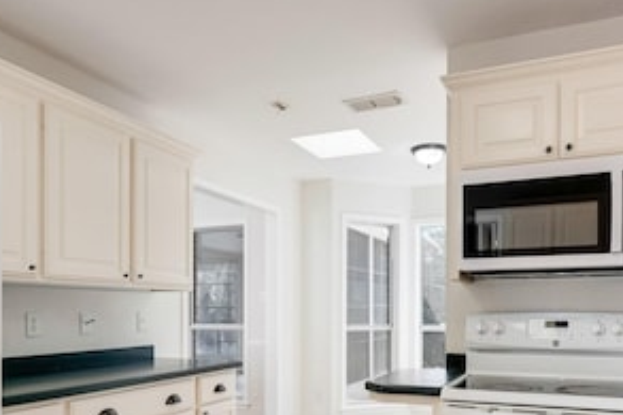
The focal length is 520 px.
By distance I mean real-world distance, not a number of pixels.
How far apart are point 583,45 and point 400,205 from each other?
307cm

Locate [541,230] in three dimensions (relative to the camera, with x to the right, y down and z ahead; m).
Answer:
(0.94, 0.11, 2.07)

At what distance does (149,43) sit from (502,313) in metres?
2.12

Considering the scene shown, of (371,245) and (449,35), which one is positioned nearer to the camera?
(449,35)

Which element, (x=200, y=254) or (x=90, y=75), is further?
(x=200, y=254)

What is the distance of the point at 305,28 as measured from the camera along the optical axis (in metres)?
2.60

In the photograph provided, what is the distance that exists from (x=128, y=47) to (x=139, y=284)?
1173 mm

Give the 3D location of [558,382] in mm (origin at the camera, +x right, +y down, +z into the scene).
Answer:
(1027, 727, 2003)

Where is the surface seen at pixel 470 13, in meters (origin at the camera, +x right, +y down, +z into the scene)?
(0.72, -0.81, 2.45)

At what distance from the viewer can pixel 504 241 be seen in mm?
2132

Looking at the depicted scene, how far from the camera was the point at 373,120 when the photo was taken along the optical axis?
3.70 m

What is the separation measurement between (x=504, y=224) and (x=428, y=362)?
142 inches

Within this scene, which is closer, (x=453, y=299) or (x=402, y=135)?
(x=453, y=299)

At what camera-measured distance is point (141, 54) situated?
2.89m

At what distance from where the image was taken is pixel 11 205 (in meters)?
2.23

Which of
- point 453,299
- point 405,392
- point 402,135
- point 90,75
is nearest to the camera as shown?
point 405,392

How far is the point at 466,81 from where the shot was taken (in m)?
2.38

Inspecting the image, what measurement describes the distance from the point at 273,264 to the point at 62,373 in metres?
2.55

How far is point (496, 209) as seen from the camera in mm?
2179

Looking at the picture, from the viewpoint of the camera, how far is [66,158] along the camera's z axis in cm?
251

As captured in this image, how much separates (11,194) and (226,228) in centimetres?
316

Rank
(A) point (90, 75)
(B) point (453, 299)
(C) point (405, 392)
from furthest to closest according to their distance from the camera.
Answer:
(A) point (90, 75)
(B) point (453, 299)
(C) point (405, 392)

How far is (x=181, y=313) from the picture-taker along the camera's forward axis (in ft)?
12.1
